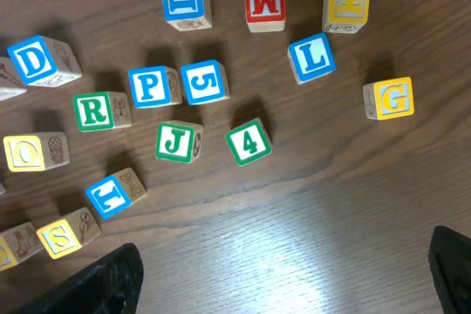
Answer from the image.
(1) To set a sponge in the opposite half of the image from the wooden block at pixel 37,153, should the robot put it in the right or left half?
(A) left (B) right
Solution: (B) right
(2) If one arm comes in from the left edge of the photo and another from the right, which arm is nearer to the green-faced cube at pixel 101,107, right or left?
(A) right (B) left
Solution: (B) left
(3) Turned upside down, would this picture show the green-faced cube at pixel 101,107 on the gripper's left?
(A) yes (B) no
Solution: (B) no
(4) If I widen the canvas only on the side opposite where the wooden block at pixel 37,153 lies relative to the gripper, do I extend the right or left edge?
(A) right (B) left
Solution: (A) right
